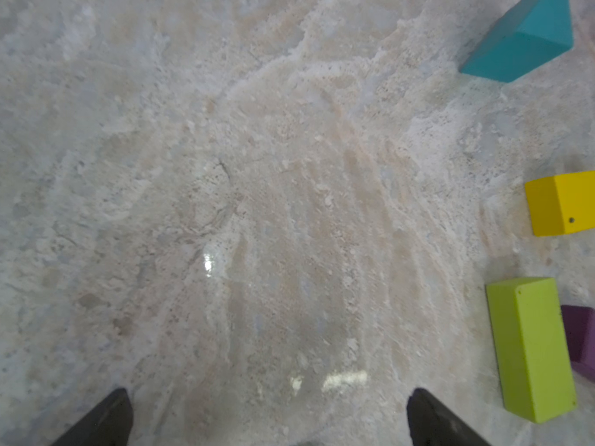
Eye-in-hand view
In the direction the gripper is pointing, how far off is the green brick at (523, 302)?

4.7 centimetres forward.

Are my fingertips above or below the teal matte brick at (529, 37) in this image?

In the image, the fingertips are below the teal matte brick at (529, 37).

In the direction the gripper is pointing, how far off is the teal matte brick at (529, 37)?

9.9 centimetres forward.

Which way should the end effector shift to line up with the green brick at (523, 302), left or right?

Right, I think.

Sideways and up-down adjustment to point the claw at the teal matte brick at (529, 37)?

That's 12.2 centimetres to the right and 10.4 centimetres up.

